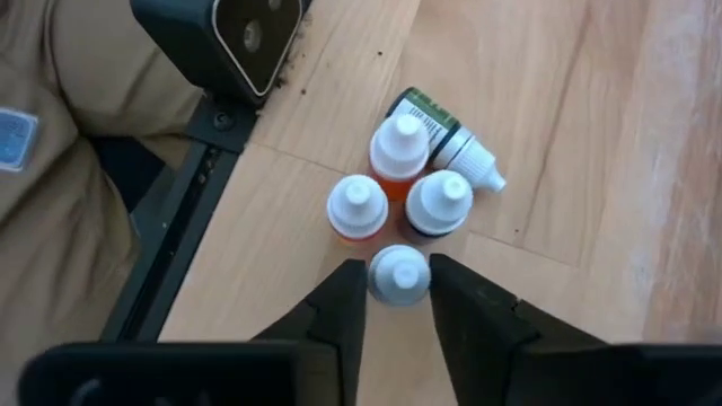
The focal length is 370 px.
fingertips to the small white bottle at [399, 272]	17 millimeters
